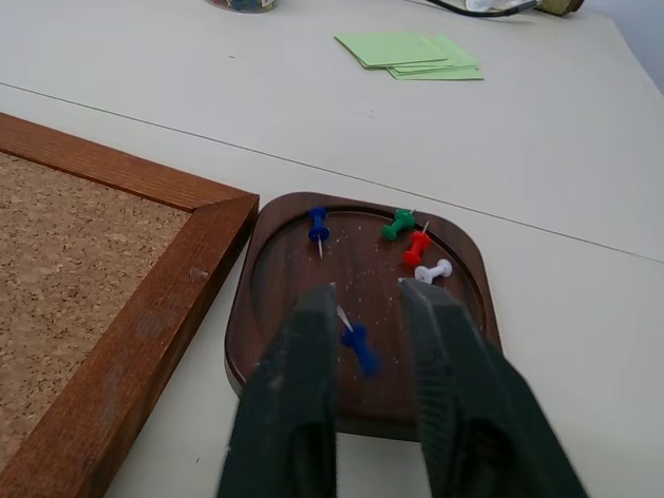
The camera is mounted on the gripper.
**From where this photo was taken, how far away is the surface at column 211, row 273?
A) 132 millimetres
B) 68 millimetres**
A) 132 millimetres

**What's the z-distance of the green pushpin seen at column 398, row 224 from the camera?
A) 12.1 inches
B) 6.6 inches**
B) 6.6 inches

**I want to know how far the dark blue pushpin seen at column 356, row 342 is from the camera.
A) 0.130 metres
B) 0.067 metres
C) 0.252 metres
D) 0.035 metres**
A) 0.130 metres

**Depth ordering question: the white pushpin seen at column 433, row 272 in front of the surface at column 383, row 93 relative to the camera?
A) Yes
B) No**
A) Yes

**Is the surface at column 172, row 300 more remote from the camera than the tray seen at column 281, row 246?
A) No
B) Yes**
A) No

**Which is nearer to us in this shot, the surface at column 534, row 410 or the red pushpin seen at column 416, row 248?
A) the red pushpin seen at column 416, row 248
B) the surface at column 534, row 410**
B) the surface at column 534, row 410

